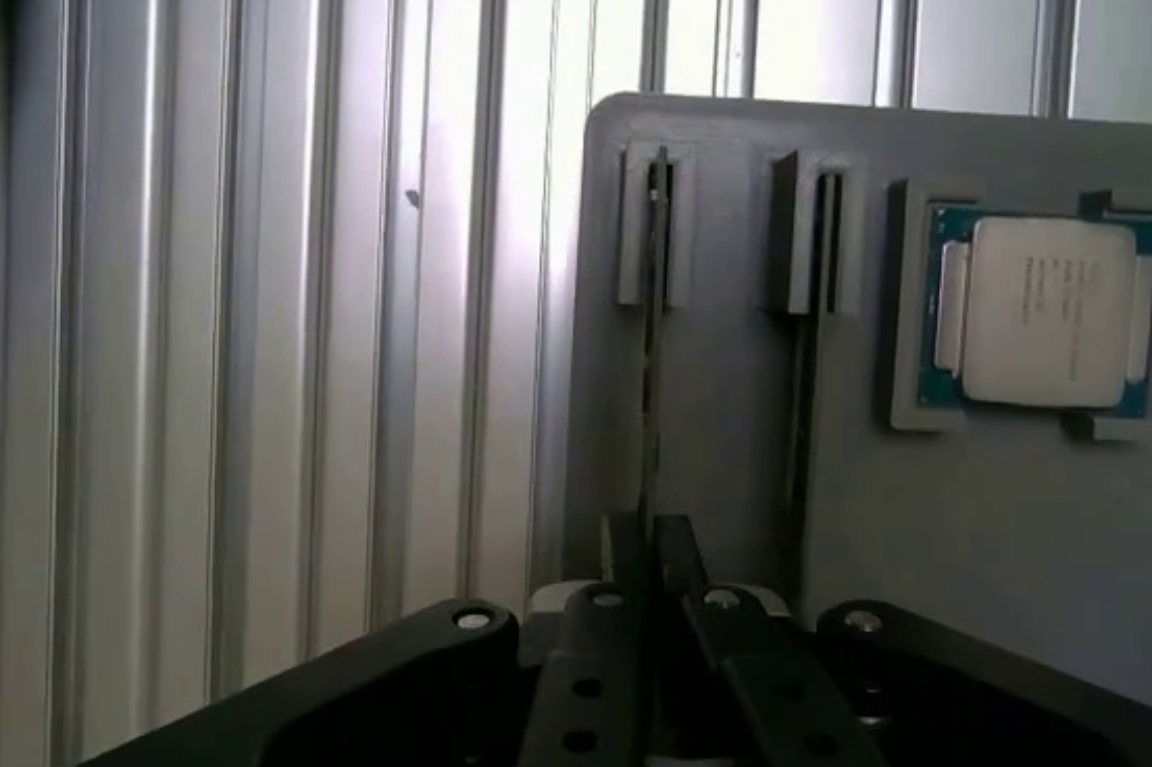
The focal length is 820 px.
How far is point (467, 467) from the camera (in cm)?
20.6
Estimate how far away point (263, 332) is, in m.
0.204
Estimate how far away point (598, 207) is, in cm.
19.8
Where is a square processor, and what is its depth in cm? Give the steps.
Location: (1038, 303)
Endpoints: (927, 302), (1151, 317)
Span in pixels = √((1151 − 927)² + (317 − 302)²) = 225 px
Physical span ≈ 5.2 cm
Depth = focal length × physical span ÷ span in pixels = 820 × 5.2 ÷ 225 = 19.0 cm
